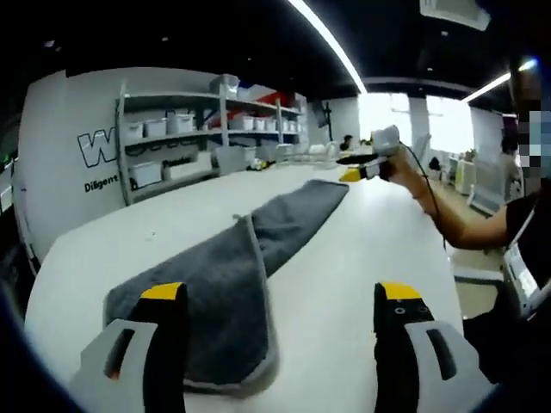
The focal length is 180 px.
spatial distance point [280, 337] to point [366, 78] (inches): 241
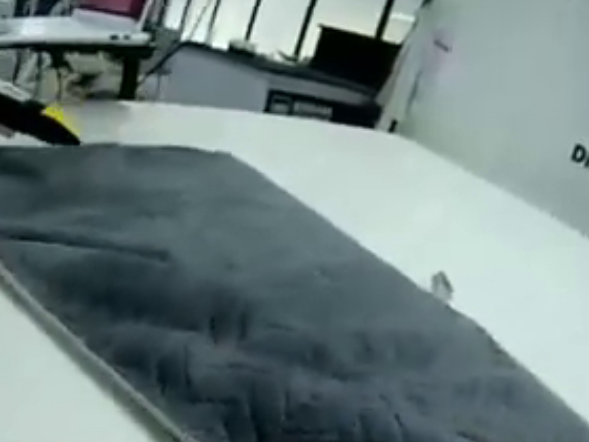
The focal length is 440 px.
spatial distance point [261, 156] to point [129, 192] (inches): 11
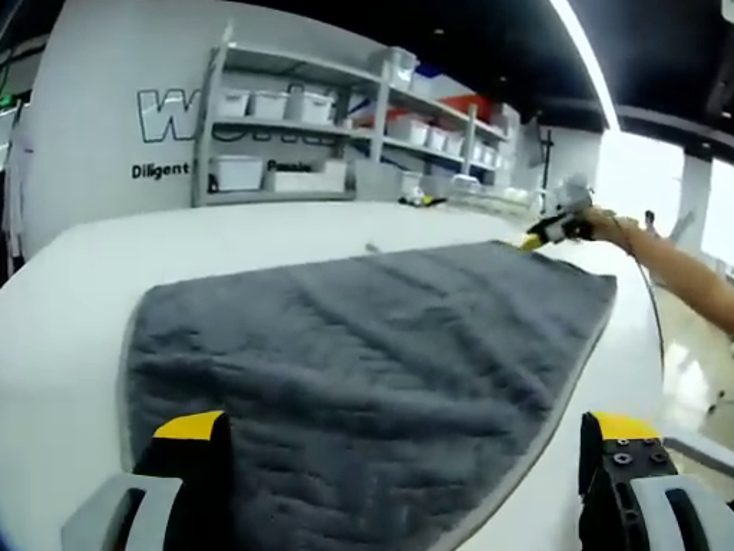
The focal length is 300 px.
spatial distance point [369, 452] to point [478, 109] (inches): 213
